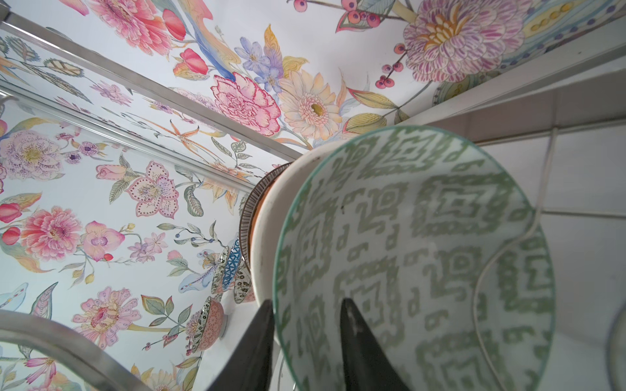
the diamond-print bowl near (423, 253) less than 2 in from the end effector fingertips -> no
